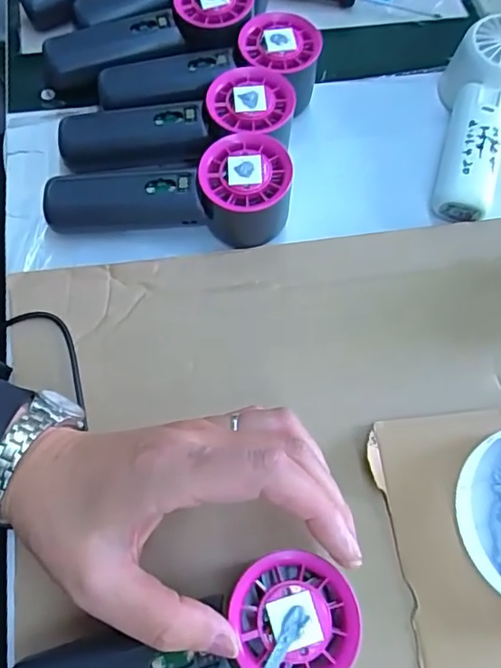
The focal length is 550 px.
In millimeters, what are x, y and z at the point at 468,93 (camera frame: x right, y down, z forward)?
(159, -176, 404)

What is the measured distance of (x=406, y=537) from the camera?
306 millimetres

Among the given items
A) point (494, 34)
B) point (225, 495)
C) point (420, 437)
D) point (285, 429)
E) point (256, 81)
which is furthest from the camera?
point (494, 34)

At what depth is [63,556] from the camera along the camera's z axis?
226mm

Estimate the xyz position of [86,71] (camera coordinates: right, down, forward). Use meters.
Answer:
(-0.121, -0.193, 0.395)

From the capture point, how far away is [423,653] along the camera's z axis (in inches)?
11.30

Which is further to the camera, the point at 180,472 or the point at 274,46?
the point at 274,46

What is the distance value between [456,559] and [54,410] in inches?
9.05

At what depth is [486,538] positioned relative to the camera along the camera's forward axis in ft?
1.008

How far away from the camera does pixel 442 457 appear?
32.4 cm

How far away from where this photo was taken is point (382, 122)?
0.432 m

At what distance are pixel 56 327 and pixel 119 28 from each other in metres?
0.233

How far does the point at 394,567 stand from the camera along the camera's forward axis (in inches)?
11.86

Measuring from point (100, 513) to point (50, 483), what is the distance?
29 mm

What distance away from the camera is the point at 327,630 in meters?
0.239

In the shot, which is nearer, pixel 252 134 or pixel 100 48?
pixel 252 134

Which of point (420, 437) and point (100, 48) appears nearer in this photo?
point (420, 437)

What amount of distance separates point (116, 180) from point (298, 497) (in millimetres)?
231

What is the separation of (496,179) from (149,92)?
9.82 inches

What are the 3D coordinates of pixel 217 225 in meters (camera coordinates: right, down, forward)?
(-0.022, -0.072, 0.363)

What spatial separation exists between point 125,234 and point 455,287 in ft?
0.731

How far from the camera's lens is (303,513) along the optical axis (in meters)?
0.222

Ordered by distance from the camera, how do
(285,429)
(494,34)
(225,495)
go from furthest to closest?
(494,34) → (285,429) → (225,495)
